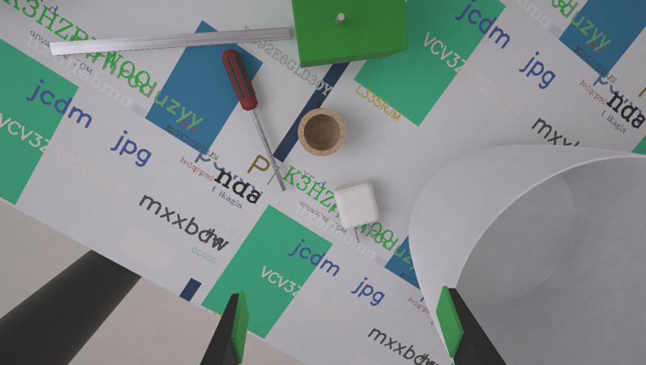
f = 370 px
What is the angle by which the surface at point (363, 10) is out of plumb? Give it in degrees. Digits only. 90
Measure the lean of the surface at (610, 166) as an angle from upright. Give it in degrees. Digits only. 6
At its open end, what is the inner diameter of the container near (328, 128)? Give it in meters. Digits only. 0.03
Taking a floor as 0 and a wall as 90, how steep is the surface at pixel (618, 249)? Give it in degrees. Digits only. 82
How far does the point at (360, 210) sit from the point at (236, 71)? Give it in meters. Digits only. 0.14
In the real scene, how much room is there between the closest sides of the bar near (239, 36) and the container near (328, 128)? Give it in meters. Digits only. 0.06
